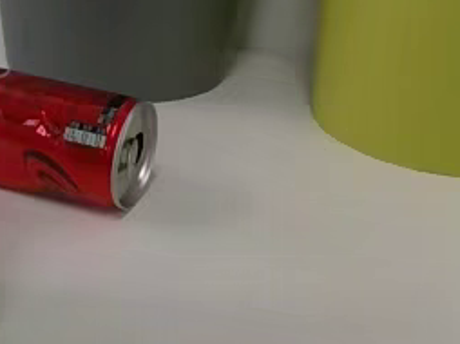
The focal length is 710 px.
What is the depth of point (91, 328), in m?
0.262
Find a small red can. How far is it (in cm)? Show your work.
Position in the image: (22, 133)
Endpoints: (48, 194), (70, 86)
Apparent size = √((70 − 48)² + (194 − 86)²) = 110 px
True size ≈ 5.1 cm
Distance = focal length × true size / apparent size = 710 × 5.1 / 110 = 32.9 cm
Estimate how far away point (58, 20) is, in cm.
43.3
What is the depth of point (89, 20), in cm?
43.1
